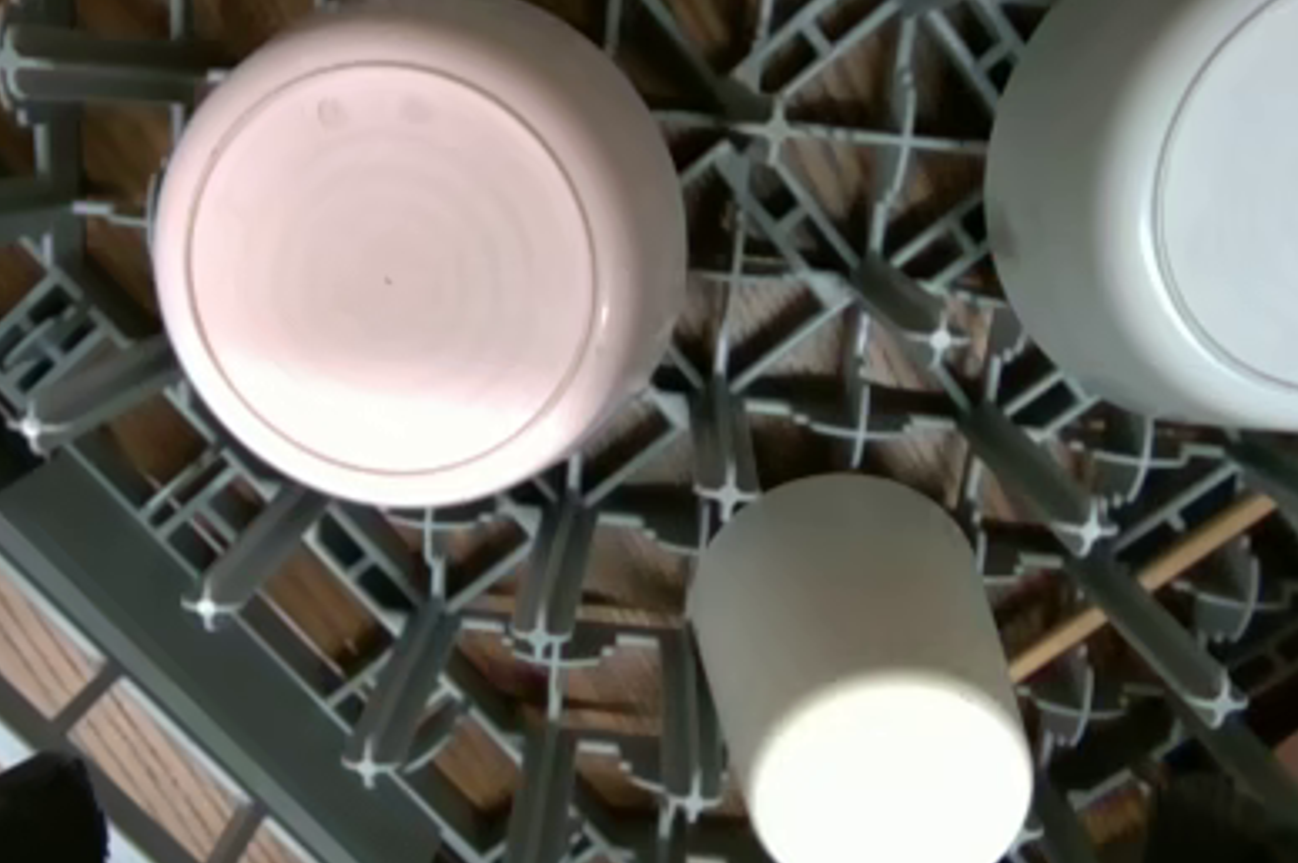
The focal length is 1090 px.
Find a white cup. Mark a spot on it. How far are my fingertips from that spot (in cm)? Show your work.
Where the fingertips would meet: pixel (615, 815), depth ≈ 9.5 cm
White cup: pixel (848, 643), depth ≈ 21.6 cm
Forward = object depth - fingertip depth = 21.6 - 9.5 = 12.1 cm
Right of the fingertips ≈ 4.5 cm
Down from the fingertips ≈ 0.9 cm
Total distance = sqrt(forward^2 + right^2 + down^2) = sqrt(12.1^2 + 4.5^2 + 0.9^2) = 12.9 cm
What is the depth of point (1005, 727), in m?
0.211
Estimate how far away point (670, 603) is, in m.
0.326
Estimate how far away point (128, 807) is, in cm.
25.3
